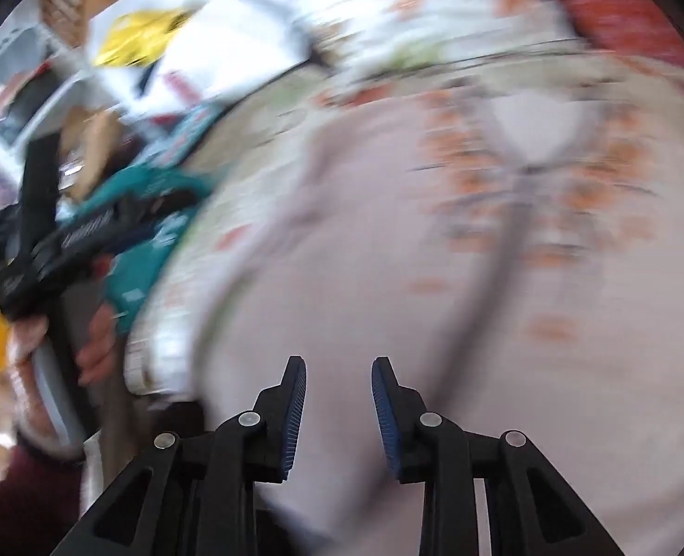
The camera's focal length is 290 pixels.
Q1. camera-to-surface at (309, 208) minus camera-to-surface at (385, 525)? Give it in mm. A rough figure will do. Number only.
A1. 191

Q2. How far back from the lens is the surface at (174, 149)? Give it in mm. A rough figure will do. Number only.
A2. 597

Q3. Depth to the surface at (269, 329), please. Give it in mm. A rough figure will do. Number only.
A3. 232

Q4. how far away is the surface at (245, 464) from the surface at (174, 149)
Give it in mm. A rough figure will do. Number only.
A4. 778

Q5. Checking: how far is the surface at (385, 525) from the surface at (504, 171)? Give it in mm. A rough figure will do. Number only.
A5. 248

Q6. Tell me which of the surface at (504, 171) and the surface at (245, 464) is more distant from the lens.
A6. surface at (504, 171)

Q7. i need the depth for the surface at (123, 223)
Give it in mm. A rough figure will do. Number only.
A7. 135

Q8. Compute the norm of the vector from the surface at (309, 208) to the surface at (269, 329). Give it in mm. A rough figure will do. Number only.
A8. 141

